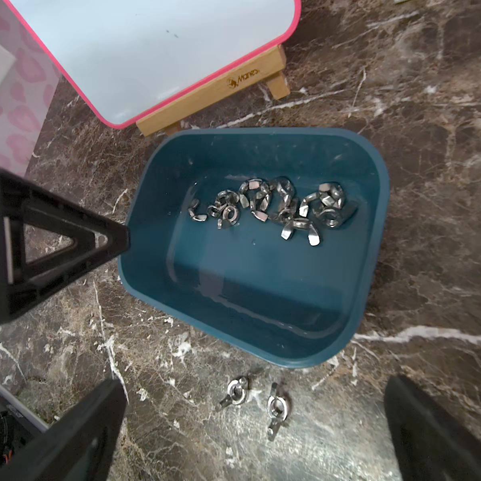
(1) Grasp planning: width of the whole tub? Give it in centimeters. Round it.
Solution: Somewhere near 16 centimetres.
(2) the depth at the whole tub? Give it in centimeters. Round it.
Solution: It's about 26 centimetres away.
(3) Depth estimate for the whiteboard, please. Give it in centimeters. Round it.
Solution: I'd estimate 30 centimetres.
